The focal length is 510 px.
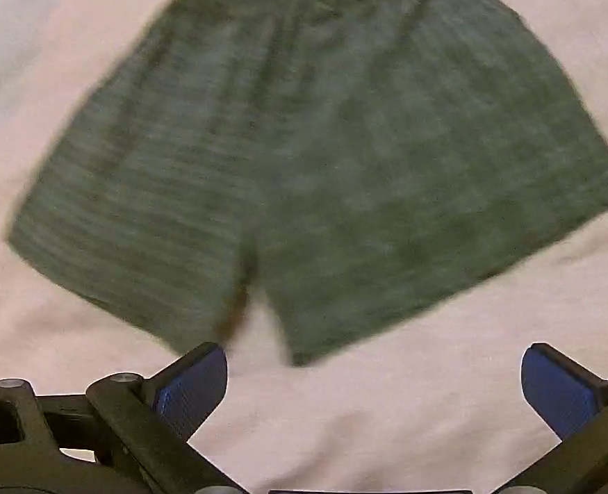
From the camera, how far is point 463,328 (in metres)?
0.32

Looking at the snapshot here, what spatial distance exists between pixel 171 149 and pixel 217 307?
145 millimetres

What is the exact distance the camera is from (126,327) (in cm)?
39.0

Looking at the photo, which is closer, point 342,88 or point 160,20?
point 342,88

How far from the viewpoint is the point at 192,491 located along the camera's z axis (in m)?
0.07

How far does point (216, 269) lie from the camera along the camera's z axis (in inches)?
14.95

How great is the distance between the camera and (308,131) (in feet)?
1.32

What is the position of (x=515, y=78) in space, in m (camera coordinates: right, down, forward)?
(0.160, -0.130, 0.367)

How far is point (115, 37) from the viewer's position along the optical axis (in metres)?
0.55

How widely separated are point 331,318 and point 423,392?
0.08 meters

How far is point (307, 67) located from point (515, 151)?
0.623 ft

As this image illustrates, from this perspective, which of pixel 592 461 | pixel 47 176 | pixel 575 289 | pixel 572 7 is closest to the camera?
pixel 592 461

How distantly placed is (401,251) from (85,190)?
28.0 centimetres

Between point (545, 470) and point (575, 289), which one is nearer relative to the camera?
point (545, 470)

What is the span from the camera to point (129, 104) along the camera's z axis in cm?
46.7

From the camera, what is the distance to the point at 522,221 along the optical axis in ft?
1.09

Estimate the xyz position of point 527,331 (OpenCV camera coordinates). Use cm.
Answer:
(14.0, 5.4, 30.8)

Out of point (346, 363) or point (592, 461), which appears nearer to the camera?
point (592, 461)

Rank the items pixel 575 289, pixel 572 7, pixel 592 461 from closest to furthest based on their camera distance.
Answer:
1. pixel 592 461
2. pixel 575 289
3. pixel 572 7

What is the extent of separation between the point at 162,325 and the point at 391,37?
0.30 meters

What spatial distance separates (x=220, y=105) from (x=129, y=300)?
17.8cm

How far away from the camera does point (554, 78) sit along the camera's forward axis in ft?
1.18

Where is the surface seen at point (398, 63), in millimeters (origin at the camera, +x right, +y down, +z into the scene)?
(75, -150, 408)
